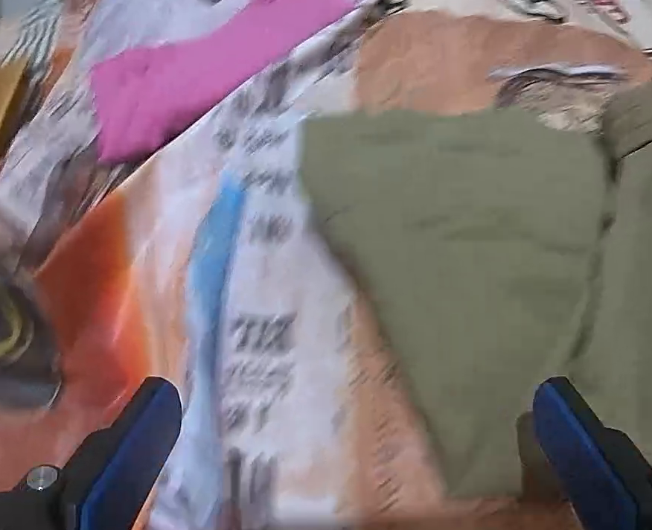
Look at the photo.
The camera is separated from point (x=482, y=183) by 188 mm.
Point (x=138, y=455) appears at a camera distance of 87 mm.
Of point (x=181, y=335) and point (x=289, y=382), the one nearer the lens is point (x=289, y=382).
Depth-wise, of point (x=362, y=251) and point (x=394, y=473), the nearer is point (x=394, y=473).
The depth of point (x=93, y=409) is 230 mm.
